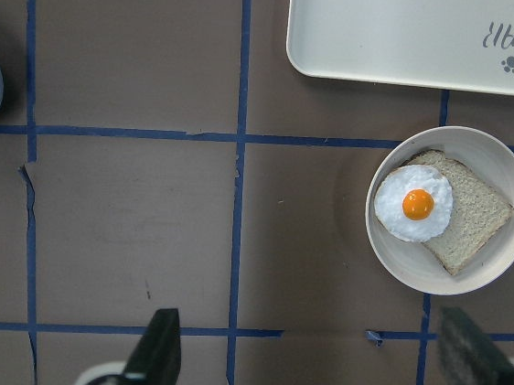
> Would taping a card over the left half of the image leave the egg near <412, 202> mostly uncovered?
yes
> If the camera pans right, will the egg near <412, 202> drift toward the middle of the frame?
yes
